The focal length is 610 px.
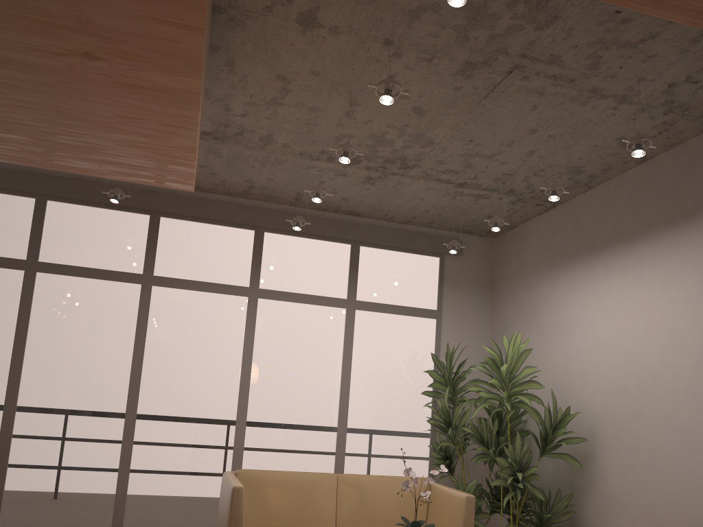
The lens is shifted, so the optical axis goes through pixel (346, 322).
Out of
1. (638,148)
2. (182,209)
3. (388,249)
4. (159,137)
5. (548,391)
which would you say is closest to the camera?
(159,137)

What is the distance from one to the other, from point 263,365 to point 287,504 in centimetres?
170

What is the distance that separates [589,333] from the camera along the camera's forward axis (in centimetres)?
508

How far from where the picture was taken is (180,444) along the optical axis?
18.8ft

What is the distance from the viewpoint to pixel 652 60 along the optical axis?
11.1 feet

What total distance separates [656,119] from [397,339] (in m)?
3.24

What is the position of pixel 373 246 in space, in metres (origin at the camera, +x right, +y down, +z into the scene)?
(0.28, -0.82, 6.47)

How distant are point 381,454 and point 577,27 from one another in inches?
170

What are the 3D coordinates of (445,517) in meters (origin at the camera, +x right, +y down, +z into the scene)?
(0.76, 1.51, 4.67)

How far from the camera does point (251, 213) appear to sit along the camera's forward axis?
613 centimetres

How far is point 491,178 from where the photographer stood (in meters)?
5.19

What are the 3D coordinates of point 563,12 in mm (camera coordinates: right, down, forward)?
(1087, -1554, 3034)

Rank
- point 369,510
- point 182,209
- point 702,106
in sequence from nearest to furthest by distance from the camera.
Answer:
point 702,106
point 369,510
point 182,209

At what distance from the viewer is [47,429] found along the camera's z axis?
5.44 m

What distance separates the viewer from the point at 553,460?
5.37m

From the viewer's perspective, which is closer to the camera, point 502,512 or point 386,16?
point 386,16

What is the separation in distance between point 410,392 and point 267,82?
3.59m

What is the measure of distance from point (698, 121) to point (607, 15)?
1406mm

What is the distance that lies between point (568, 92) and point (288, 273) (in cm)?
327

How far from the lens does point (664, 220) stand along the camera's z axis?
440cm

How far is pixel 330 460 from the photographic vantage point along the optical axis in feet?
20.0

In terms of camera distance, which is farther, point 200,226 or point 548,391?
point 200,226

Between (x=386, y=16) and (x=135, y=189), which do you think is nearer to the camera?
(x=386, y=16)
